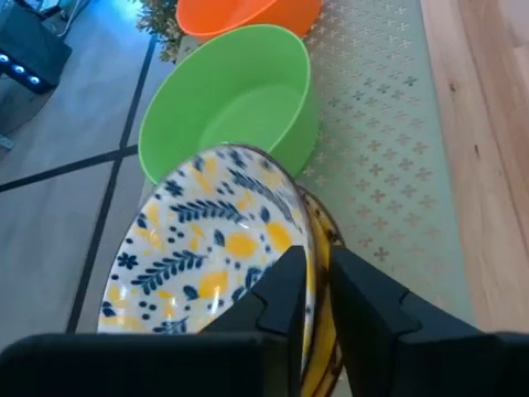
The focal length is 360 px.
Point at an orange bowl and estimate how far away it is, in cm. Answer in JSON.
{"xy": [218, 18], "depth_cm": 29.4}
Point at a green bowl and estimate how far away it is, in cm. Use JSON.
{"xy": [235, 97], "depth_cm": 26.3}
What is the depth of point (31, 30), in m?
2.848
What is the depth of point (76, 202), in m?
1.854
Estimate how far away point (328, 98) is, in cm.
23.6
